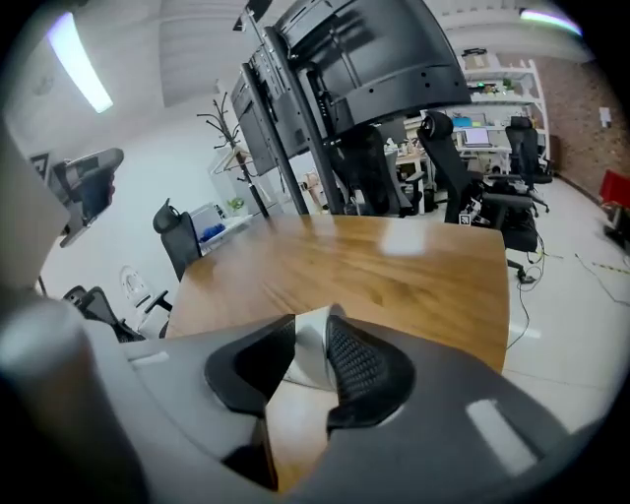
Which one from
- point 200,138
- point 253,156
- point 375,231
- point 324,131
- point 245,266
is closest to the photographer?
point 375,231

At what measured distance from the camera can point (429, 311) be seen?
0.129 meters

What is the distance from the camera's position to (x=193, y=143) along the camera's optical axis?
148.7 cm

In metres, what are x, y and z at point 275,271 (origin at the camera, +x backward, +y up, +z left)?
(-0.313, -0.053, 0.085)

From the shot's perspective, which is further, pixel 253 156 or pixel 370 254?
pixel 253 156

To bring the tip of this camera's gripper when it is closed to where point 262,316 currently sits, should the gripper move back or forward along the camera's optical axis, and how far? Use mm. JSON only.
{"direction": "forward", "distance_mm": 102}

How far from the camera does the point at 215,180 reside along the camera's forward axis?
1626 mm

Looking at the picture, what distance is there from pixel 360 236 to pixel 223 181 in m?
1.781

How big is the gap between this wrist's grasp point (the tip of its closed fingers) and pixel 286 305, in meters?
0.118

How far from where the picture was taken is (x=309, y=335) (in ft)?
0.334

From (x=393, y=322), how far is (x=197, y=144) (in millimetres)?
2705

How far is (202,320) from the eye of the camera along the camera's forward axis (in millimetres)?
239

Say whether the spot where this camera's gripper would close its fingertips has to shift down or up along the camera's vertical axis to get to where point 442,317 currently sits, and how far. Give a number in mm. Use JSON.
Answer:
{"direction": "down", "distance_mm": 21}

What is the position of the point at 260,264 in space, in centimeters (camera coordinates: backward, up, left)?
(-36.4, -4.5, 13.7)

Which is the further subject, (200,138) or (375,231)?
(200,138)

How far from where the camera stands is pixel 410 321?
130 mm

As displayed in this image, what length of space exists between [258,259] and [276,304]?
8.16 inches

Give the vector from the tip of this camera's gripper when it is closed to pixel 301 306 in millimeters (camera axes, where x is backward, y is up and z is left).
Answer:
(-97, -33, 11)

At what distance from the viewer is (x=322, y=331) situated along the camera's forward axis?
0.328ft

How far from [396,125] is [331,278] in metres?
2.650

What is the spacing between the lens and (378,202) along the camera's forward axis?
0.951m

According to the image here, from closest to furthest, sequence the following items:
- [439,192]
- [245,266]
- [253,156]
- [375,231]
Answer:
[375,231], [245,266], [253,156], [439,192]

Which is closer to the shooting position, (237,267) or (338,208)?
(237,267)

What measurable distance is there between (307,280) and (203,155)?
2.461 metres

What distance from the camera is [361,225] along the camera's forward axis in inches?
14.03

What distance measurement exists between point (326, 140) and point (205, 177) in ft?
6.690

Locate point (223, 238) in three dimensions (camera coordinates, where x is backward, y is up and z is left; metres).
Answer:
(-1.034, 0.061, 0.691)
